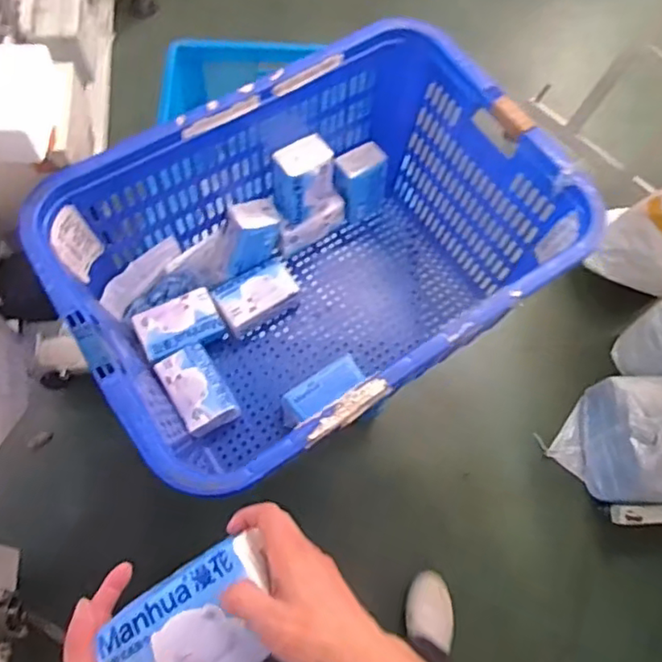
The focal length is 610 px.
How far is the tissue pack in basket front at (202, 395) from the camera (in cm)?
105.9
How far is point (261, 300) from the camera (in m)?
1.09
